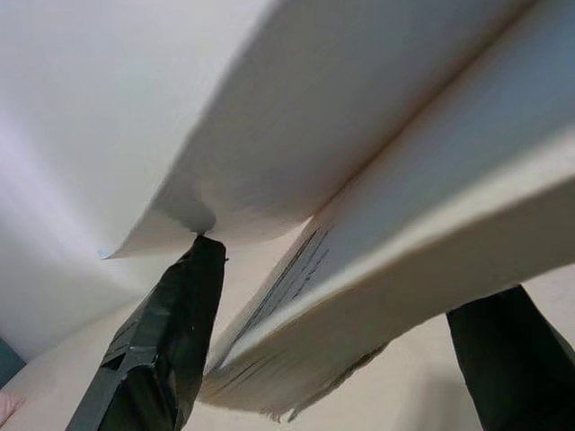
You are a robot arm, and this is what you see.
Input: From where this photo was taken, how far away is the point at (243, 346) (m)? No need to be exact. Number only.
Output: 0.08
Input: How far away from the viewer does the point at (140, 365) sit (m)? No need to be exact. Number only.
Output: 0.06
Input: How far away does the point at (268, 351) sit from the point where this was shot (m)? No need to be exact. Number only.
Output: 0.08
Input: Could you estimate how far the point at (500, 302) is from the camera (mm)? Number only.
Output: 72
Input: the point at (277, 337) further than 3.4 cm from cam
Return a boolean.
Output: true
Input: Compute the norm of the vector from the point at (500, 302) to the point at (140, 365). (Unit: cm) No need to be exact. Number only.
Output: 7
